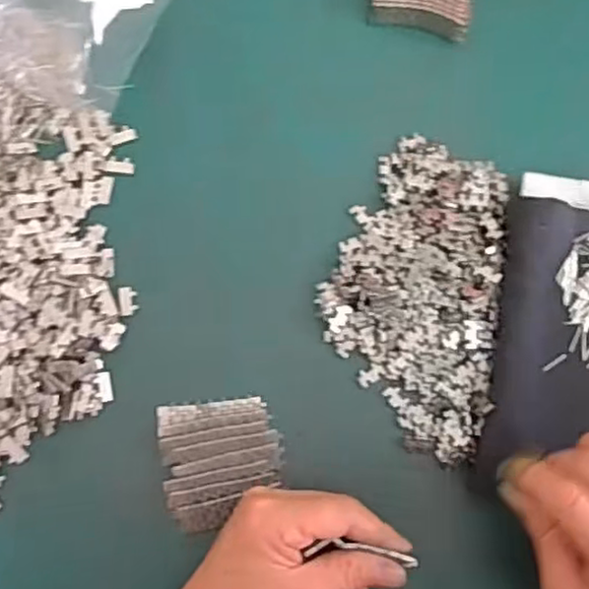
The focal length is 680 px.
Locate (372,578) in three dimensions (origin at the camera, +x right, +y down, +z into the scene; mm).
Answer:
(40, 148, 349)

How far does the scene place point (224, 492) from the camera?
391 millimetres

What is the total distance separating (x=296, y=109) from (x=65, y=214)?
0.162m

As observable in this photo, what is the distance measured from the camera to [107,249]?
42.0 centimetres

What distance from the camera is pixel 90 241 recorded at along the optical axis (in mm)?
417

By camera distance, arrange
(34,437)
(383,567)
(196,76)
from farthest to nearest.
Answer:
(196,76)
(34,437)
(383,567)

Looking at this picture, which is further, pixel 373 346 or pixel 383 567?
pixel 373 346

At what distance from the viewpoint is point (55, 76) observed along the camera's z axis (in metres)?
0.433

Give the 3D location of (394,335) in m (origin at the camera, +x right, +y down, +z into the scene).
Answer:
(0.061, 0.025, 0.417)

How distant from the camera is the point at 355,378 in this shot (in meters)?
0.417

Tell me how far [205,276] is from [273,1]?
0.612ft

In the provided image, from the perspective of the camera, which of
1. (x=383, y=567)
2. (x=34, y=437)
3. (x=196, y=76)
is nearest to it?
(x=383, y=567)

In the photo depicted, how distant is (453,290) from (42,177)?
26.4 centimetres

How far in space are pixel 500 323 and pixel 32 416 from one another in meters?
0.287

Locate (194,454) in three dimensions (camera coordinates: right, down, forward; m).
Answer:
(-0.059, 0.094, 0.395)

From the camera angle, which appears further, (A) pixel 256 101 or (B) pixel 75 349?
(A) pixel 256 101

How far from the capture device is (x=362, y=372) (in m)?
0.417

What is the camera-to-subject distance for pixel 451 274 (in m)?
0.420

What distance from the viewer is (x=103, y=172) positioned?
0.427 metres

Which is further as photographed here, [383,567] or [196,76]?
[196,76]

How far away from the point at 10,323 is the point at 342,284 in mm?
197

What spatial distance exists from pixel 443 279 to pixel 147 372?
0.191 meters

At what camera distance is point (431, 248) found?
418 millimetres
